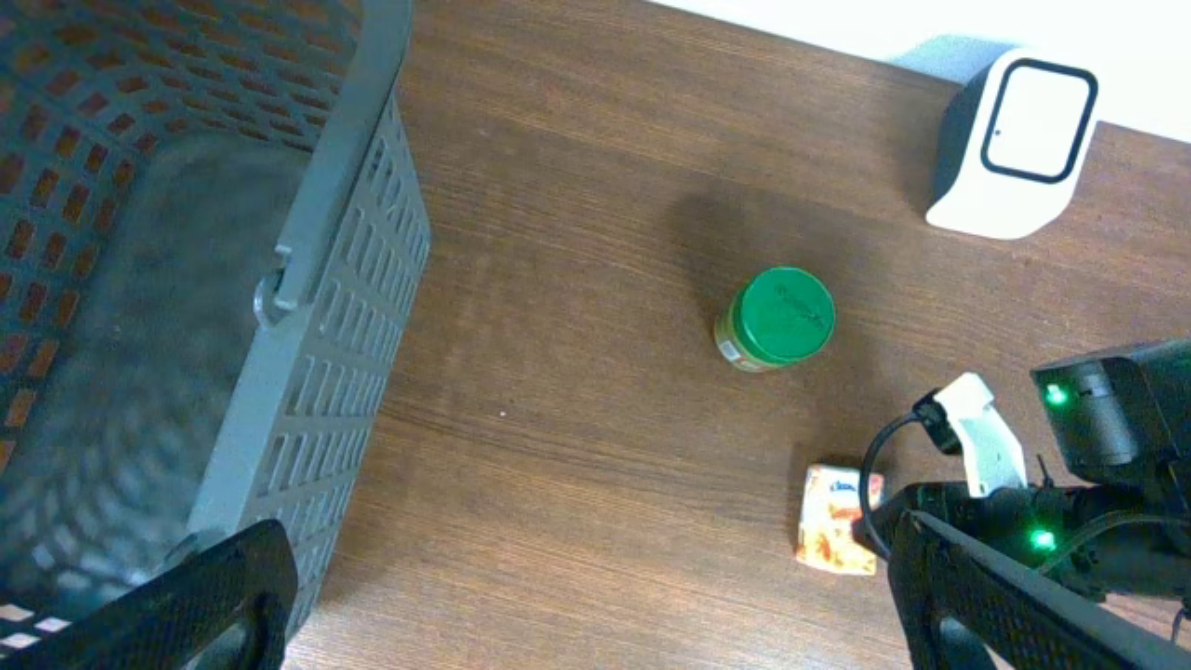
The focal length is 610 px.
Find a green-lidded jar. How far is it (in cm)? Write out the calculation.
Pixel: (775, 326)
Opposite edges: (743, 290), (809, 356)
Apparent size = √((809 − 743)² + (356 − 290)²) = 93 px
True size ≈ 6.4 cm
Distance from the camera = focal length × true size ÷ apparent size = 610 × 6.4 ÷ 93 = 42.0 cm
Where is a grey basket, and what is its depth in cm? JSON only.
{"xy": [216, 229], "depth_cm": 48.4}
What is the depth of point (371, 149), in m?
0.244
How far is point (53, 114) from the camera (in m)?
0.388
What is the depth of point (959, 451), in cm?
40.1
